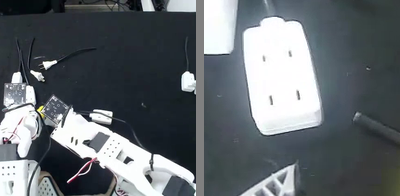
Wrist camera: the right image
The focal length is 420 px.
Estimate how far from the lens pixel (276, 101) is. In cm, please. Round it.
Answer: 18 cm
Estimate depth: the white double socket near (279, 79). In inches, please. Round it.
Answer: 7 in
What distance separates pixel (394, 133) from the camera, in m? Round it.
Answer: 0.19 m
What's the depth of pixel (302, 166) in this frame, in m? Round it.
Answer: 0.19 m
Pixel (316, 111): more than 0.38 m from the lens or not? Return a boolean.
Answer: false
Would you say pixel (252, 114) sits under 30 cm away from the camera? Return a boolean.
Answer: true
